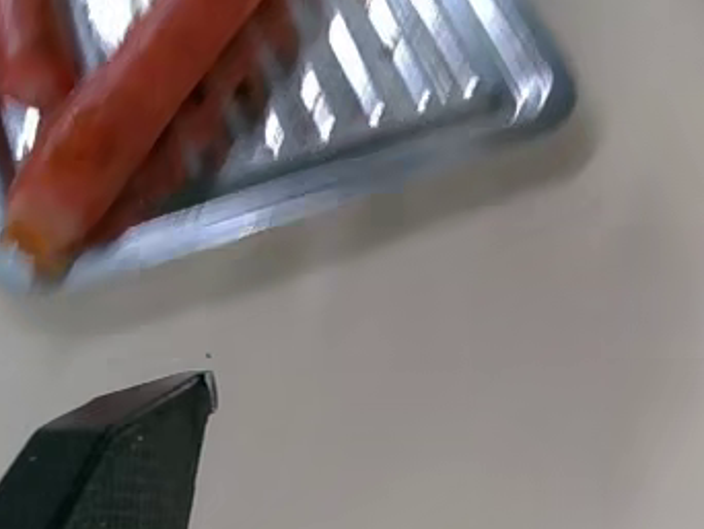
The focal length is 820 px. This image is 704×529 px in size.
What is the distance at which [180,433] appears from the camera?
0.300 ft

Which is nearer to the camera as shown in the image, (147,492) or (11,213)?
(147,492)

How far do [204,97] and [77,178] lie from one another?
44 millimetres

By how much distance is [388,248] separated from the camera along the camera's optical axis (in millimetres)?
199

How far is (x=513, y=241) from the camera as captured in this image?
19.8 cm

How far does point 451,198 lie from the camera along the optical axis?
0.205 m

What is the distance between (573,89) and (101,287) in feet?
0.419

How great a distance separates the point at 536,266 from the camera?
194mm

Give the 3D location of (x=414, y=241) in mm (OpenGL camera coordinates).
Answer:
(16, 5, -199)

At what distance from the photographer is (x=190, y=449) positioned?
0.096 metres

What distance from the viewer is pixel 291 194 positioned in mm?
202

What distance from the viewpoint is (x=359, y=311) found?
0.190 metres

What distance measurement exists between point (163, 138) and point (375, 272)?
61 millimetres

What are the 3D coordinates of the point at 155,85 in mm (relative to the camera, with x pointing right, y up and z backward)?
(-43, 40, -192)

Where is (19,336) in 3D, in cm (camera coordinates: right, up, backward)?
(-7.4, -1.6, -19.1)

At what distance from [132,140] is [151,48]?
23 mm

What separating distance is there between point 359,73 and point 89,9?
70 mm

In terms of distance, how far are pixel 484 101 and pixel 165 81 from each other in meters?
0.079

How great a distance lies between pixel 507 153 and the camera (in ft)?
0.689
